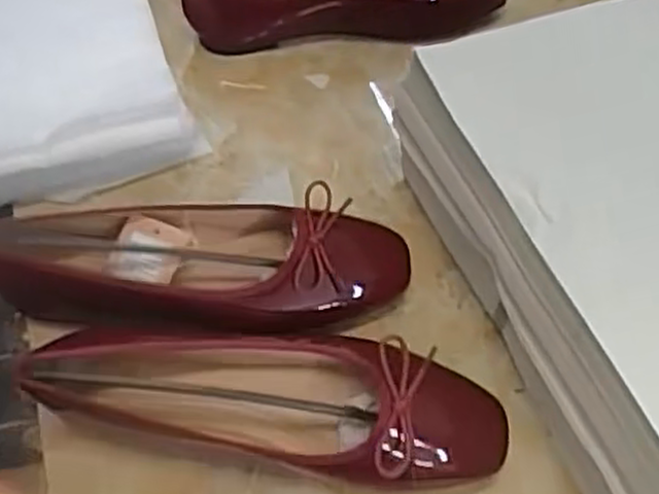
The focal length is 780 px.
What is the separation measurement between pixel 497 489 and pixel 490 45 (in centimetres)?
26.8

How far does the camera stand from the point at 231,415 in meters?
0.45

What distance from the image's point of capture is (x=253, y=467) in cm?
44.9

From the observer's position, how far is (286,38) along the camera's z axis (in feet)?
2.12

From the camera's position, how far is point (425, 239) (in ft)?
1.76

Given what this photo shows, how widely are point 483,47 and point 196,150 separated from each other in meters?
0.21

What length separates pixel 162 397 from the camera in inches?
17.63

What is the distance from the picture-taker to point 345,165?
1.951 feet

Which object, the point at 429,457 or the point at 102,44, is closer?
the point at 429,457

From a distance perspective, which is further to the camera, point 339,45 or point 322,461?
point 339,45

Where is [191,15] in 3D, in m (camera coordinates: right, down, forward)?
(-0.115, -0.193, 0.643)

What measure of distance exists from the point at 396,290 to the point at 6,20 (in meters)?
0.37

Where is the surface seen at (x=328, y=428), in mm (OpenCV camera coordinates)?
(-1, 103, 448)

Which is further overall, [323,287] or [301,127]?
[301,127]

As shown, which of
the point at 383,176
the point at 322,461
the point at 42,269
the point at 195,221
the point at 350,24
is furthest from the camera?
the point at 350,24

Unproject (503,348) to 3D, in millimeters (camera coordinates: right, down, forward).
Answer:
(107, 63, 493)

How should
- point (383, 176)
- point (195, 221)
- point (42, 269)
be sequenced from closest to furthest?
point (42, 269) < point (195, 221) < point (383, 176)

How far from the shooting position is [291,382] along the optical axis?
17.92 inches

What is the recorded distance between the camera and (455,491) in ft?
1.45

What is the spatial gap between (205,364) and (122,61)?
0.25 metres

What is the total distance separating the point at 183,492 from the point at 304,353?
0.342 ft

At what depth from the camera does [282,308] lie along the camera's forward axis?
48.2 cm

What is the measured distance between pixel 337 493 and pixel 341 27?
0.38m
